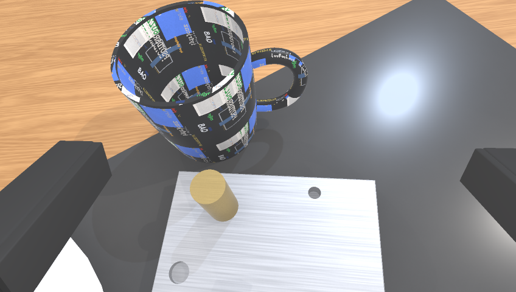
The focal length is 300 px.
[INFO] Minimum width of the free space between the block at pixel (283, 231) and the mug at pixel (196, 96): 0.5 inches
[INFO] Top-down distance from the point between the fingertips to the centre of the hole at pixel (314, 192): 1.2 inches
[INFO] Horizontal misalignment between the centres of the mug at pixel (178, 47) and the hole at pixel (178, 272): 4.7 inches
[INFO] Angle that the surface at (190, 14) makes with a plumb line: 1 degree
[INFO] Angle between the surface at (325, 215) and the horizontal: 0 degrees
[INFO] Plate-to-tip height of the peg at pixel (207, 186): 1.6 inches
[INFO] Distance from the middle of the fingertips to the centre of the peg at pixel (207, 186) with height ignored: 1.9 inches
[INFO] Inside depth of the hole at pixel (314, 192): 0.4 inches
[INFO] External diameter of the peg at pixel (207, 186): 0.8 inches
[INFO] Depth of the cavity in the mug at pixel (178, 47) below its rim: 3.4 inches
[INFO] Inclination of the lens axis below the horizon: 62 degrees
